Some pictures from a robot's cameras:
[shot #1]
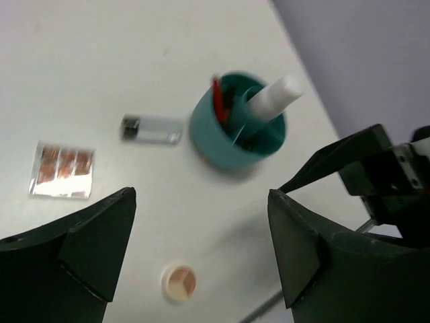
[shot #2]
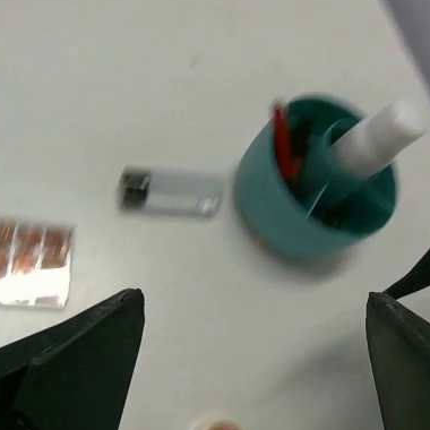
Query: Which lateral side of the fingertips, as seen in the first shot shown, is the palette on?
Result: left
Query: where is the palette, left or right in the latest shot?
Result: left
